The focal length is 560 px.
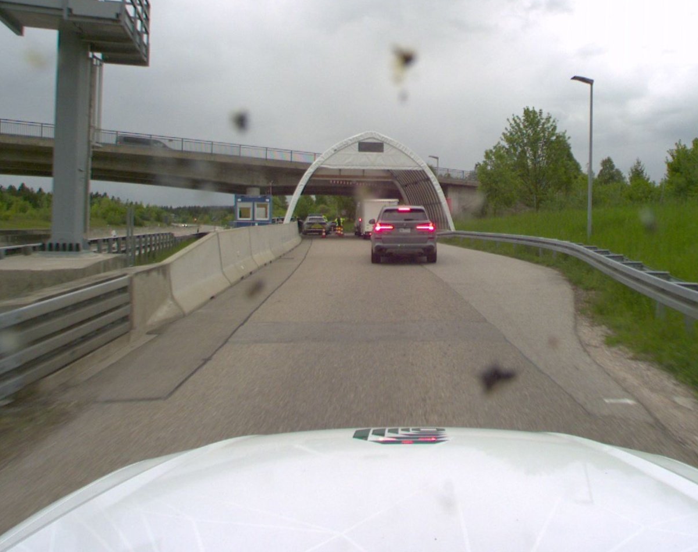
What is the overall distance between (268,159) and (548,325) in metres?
48.6

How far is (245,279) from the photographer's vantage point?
13499 millimetres

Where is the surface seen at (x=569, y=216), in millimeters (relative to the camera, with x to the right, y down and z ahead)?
(9679, -2546, 23915)

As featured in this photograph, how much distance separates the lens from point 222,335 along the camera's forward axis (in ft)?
24.5

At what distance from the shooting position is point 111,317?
6.55 metres

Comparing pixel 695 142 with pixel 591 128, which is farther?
pixel 695 142

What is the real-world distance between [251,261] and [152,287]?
24.4ft

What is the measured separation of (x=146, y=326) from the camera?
7.69 m

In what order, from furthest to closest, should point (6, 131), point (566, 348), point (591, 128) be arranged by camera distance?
point (6, 131) > point (591, 128) > point (566, 348)

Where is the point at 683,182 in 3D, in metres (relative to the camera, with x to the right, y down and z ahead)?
(14.78, -4.04, 23.56)

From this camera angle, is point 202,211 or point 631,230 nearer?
point 631,230

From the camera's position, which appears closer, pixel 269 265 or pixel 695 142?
pixel 269 265

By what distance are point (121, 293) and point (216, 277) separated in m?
4.54

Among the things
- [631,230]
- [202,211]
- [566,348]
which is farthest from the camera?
[202,211]

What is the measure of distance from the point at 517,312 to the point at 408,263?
28.4 ft

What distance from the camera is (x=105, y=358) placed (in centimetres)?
642

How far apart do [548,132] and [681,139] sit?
19.4 metres

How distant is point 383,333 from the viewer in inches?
288

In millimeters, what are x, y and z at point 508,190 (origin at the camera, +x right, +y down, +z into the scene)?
(13100, -6892, 44826)

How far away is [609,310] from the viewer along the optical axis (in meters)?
8.36

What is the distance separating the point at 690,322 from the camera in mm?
6699

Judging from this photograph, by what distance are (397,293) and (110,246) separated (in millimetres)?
11569

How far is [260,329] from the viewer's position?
7.77m
